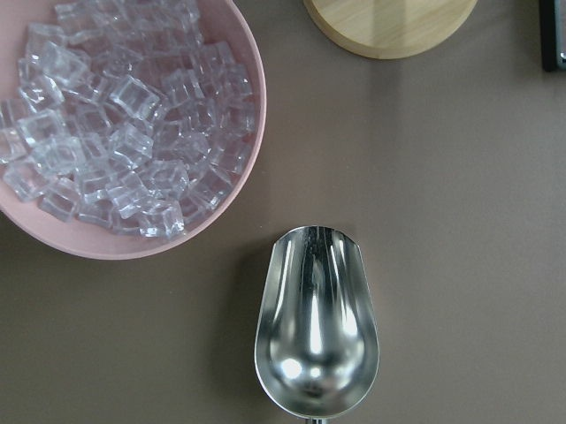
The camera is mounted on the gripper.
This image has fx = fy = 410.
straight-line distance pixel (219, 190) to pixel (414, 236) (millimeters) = 174
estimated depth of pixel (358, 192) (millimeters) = 349
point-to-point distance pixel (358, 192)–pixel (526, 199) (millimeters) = 140
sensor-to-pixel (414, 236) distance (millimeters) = 350
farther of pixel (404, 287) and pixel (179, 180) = pixel (404, 287)
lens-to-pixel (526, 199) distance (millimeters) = 343
